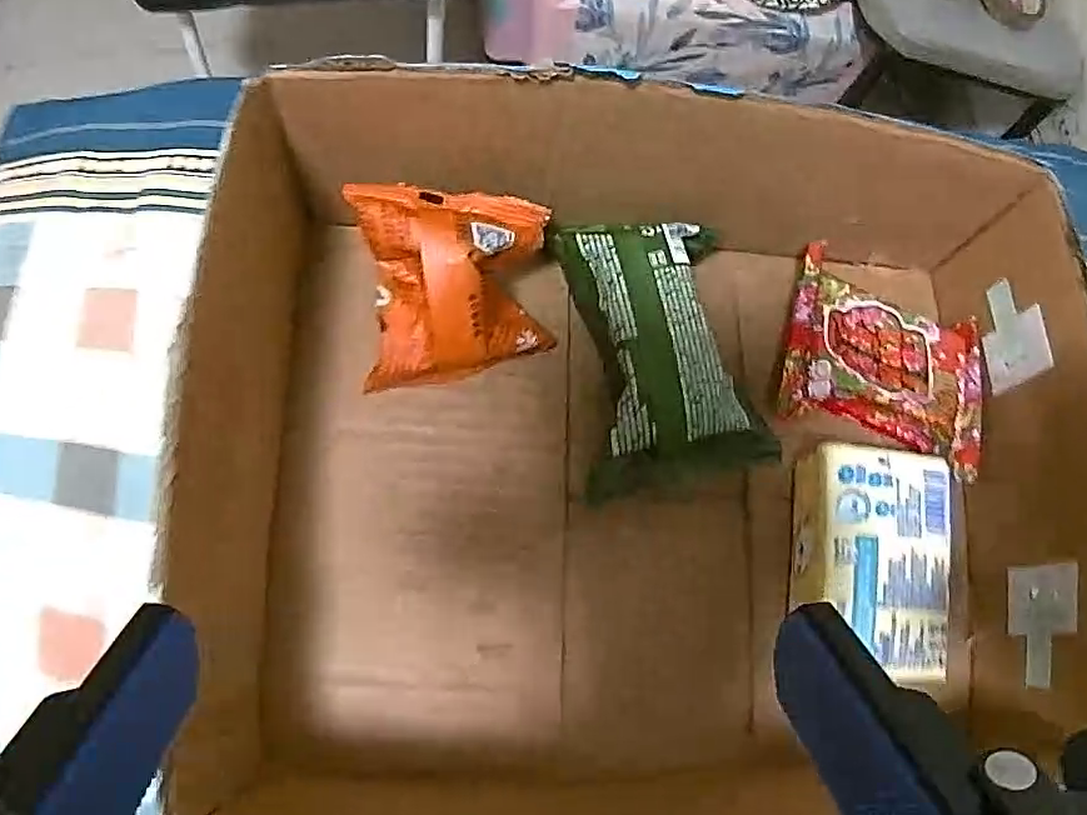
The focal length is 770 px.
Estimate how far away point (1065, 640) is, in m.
0.239
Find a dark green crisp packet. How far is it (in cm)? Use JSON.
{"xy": [681, 414], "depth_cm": 28.8}
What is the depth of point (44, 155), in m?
0.359
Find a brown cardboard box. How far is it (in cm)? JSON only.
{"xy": [459, 668], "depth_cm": 29.2}
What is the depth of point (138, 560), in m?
0.296
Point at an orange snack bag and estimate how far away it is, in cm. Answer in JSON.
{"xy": [445, 250], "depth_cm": 27.0}
